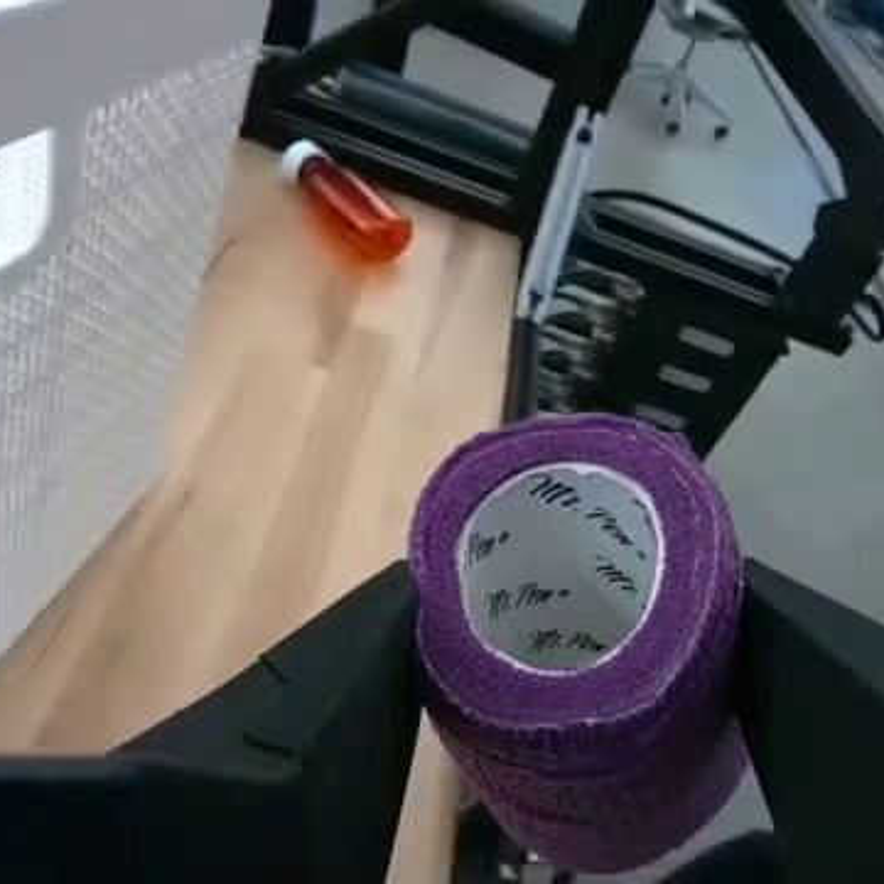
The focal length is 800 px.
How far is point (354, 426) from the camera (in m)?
0.394
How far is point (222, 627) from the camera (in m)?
0.292
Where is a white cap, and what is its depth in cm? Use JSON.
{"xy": [305, 148], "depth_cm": 52.4}
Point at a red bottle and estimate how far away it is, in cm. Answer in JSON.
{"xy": [359, 212], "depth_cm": 49.8}
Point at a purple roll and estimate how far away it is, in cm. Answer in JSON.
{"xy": [578, 578], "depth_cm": 10.1}
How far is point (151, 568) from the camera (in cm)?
29.9
